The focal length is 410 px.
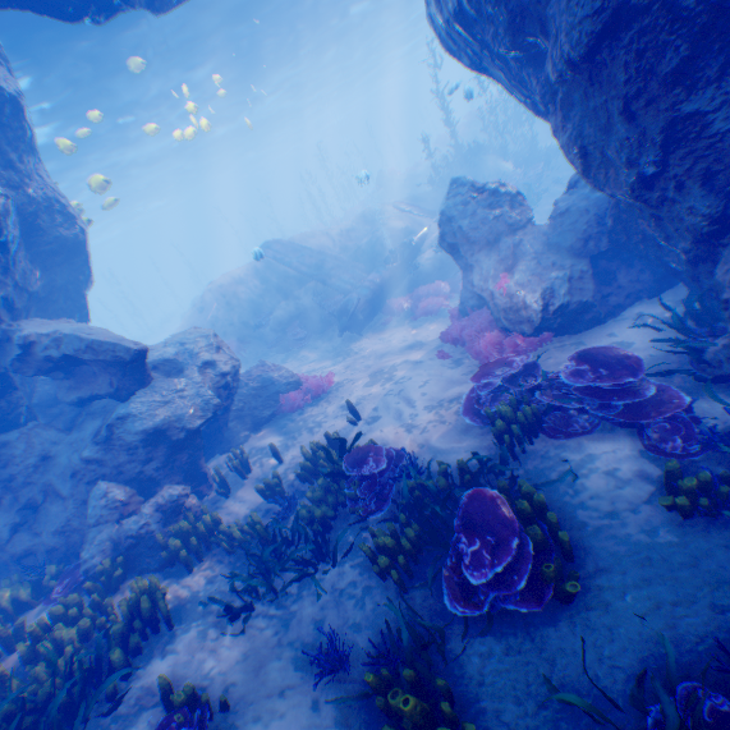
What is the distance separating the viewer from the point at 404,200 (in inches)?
1022

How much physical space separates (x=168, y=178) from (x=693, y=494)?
1993 inches

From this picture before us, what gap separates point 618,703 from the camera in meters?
3.66

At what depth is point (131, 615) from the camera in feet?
19.9

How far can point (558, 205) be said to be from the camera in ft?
32.4

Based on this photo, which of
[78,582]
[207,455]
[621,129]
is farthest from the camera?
[207,455]

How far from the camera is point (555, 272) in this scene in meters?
8.78

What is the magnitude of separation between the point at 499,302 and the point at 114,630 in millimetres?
9254

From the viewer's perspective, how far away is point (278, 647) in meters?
5.46

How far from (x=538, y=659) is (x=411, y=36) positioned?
51.0 metres

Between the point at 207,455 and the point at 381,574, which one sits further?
the point at 207,455

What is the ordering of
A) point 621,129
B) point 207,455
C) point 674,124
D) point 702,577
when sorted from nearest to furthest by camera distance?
point 702,577, point 674,124, point 621,129, point 207,455

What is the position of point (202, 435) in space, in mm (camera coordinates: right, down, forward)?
(-4368, 1908, 10825)

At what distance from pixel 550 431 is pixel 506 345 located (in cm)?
276

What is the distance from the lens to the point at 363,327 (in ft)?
56.7

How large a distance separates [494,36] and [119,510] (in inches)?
425

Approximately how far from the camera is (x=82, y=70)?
53.9 ft

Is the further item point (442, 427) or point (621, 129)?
point (442, 427)

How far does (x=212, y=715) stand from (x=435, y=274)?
16422mm

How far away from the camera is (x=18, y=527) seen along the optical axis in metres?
8.55

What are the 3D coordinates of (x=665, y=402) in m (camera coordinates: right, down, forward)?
(4.41, 0.56, 6.08)

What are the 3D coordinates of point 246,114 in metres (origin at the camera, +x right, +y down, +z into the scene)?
(-10.28, -21.50, 35.96)

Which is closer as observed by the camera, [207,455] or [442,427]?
[442,427]
